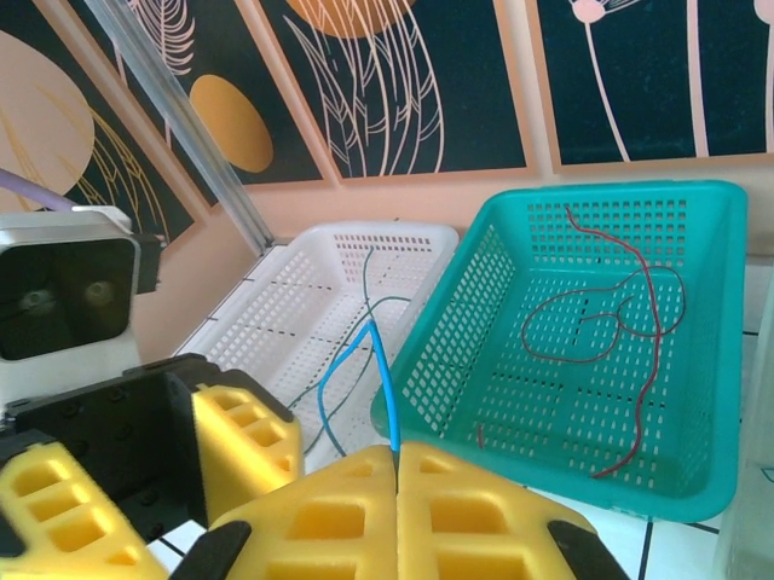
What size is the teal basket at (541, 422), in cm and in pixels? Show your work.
Real size ≈ 26.1 cm
Edges: (406, 341), (740, 353)
Size in pixels = √((740 - 406)² + (353 - 341)²) = 334 px
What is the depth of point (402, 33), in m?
0.554
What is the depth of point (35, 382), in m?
0.157
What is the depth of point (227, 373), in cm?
19.5
